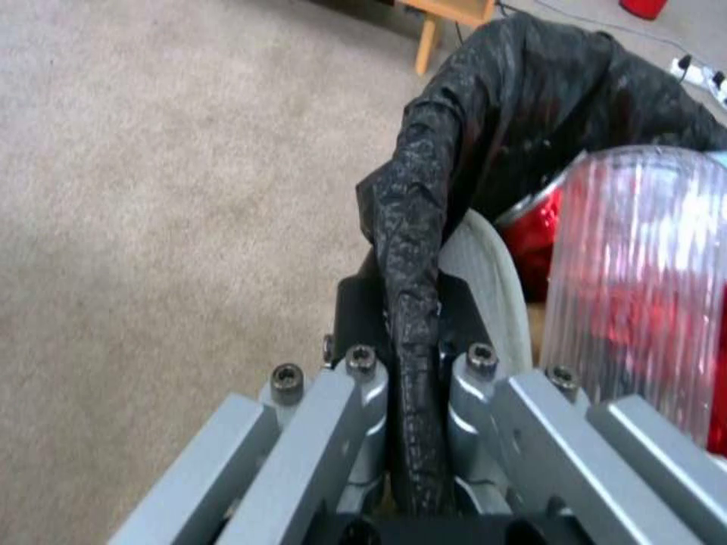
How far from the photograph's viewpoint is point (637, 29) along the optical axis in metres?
1.55

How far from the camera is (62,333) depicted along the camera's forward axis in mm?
513

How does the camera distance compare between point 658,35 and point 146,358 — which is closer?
point 146,358

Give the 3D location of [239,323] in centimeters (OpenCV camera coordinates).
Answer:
(-18.8, 6.3, 56.5)

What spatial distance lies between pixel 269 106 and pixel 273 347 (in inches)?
19.16

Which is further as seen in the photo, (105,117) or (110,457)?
(105,117)

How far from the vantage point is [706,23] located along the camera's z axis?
69.10 inches

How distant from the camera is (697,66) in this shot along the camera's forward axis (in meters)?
1.45

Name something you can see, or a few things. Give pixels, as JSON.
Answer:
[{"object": "red can", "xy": [535, 235]}, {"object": "bottle", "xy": [644, 288]}]

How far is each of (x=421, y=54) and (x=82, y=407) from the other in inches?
37.82

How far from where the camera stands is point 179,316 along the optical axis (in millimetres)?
555

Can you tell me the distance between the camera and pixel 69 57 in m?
0.83

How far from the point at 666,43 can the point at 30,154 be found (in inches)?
83.68

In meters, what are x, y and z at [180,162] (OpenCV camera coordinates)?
(-0.355, -0.156, 0.719)

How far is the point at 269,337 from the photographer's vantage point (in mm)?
561

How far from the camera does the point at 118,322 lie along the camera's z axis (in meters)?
0.54

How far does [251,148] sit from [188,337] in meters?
0.35
